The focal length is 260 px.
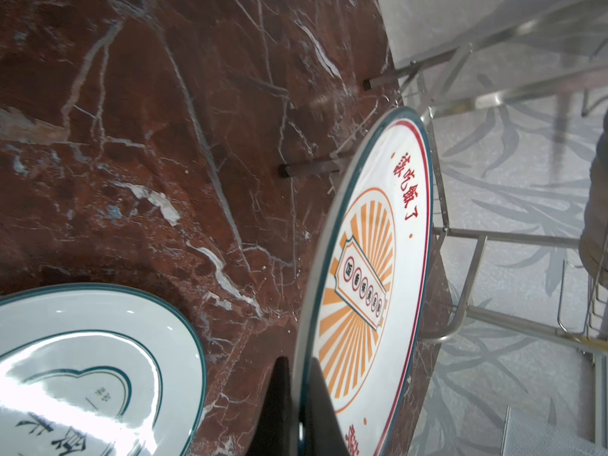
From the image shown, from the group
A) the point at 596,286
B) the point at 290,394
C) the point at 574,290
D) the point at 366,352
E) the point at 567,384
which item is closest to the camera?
the point at 290,394

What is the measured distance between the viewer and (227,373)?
28.4 centimetres

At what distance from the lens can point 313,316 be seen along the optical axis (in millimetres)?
75

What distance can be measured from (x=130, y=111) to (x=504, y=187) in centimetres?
70.0

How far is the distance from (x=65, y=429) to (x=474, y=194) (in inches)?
30.44

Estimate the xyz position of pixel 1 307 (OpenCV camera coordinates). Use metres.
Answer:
(-0.176, 0.043, 0.146)

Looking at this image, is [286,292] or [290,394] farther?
[286,292]

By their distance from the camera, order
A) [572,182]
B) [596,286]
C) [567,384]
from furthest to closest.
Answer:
[567,384], [572,182], [596,286]

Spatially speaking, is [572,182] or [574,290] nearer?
[572,182]

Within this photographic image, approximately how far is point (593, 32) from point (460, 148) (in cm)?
23.6

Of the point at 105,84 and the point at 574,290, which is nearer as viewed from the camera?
the point at 105,84

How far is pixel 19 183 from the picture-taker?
16.3 centimetres

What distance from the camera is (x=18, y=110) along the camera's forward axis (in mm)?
160

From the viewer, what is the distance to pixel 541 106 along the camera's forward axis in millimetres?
451

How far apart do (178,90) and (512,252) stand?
32.81 inches

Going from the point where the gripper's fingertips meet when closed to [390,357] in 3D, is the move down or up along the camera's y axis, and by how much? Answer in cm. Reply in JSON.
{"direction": "down", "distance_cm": 3.9}

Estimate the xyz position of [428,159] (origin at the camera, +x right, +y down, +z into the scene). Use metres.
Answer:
(0.086, -0.044, 0.178)

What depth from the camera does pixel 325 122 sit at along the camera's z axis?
1.197 feet

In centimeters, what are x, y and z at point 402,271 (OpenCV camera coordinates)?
(7.3, 3.1, 19.1)

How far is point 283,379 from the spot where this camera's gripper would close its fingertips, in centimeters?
1.5

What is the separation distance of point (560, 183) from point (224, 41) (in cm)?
65.4

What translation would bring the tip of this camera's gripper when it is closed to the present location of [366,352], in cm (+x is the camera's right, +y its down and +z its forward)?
(4.0, 2.1, 6.5)

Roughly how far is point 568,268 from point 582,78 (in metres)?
0.674

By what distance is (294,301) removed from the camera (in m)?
0.350

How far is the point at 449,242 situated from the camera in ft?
2.542

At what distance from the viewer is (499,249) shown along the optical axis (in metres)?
0.704

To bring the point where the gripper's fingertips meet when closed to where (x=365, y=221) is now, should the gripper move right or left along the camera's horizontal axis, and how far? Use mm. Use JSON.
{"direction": "right", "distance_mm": 34}
